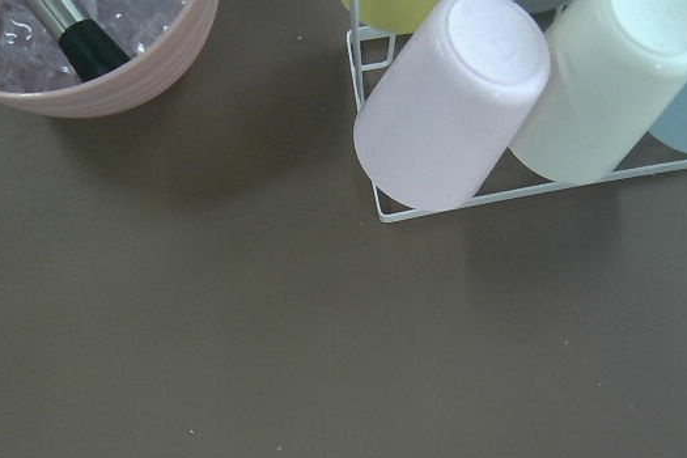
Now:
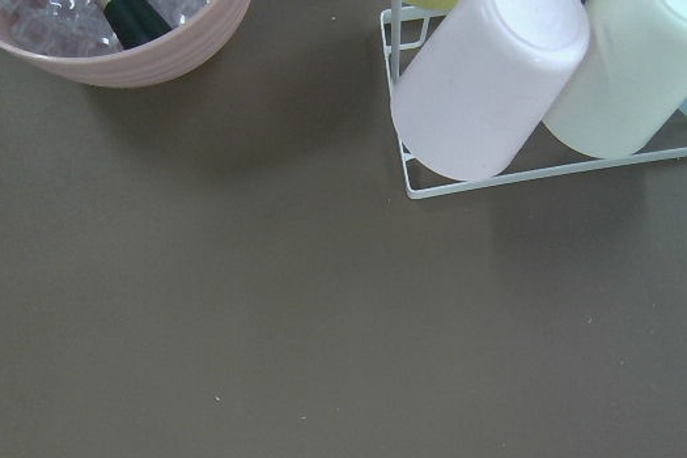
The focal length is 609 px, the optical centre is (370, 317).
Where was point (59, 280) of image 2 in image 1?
[27, 314]
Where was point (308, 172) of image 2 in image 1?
[277, 197]
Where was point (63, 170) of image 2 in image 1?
[28, 201]
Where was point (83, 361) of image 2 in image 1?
[53, 396]
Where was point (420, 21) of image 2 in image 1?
[386, 40]
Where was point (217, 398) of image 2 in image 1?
[191, 430]
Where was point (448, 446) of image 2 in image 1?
out of view
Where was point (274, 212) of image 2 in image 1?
[244, 239]
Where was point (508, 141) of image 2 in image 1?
[472, 172]
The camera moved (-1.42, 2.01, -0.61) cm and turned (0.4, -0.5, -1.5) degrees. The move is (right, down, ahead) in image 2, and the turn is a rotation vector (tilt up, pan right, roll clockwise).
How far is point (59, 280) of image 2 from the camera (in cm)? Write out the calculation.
In image 1: (27, 314)
Lens distortion: small
Corrected for the turn = (27, 314) rotated by (-0.4, 0.5, 1.5) degrees = (34, 309)
Parallax in y = 309 - 280 = 29 px
Pixels from centre = 309 - 317 = -8 px
Depth = (focal length × move down - pixels from centre × move ahead) / parallax = (609 × 2.01 - (-8) × (-0.61)) / 29 = (1224.09 - 4.88) / 29 = 1219.21 / 29 = 42.0 cm
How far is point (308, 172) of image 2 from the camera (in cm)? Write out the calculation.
In image 1: (277, 197)
Lens distortion: small
Corrected for the turn = (277, 197) rotated by (-0.4, 0.5, 1.5) degrees = (286, 199)
Parallax in y = 199 - 172 = 27 px
Pixels from centre = 199 - 317 = -118 px
Depth = (focal length × move down - pixels from centre × move ahead) / parallax = (609 × 2.01 - (-118) × (-0.61)) / 27 = (1224.09 - 71.98) / 27 = 1152.11 / 27 = 42.7 cm
